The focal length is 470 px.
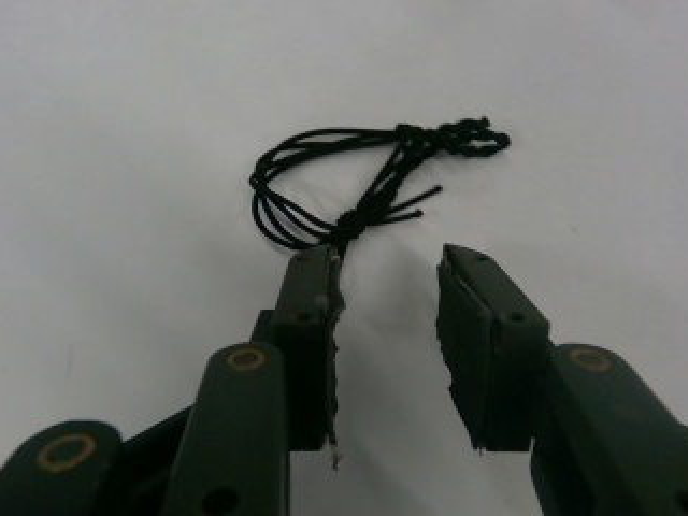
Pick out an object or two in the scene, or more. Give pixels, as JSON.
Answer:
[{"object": "cord", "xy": [364, 177]}]

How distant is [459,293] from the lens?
0.09 m

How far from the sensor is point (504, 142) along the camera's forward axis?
0.12 meters

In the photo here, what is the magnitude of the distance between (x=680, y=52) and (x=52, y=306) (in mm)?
189

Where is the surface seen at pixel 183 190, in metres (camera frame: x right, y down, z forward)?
(-0.046, -0.020, 0.135)

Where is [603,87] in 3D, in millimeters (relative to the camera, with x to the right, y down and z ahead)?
(69, -46, 124)

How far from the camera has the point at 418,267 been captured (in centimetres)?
12.6

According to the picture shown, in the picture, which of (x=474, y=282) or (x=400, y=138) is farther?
(x=400, y=138)

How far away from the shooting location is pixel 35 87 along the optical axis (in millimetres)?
142

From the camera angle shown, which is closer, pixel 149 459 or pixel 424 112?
pixel 149 459

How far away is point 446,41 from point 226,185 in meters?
0.07

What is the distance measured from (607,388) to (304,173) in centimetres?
9.3

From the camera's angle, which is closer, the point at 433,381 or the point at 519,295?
the point at 519,295

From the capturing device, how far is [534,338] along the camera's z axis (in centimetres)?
7.0

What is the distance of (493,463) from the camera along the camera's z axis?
4.80 inches

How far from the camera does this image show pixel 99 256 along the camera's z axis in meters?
0.14

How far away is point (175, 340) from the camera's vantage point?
0.13 metres
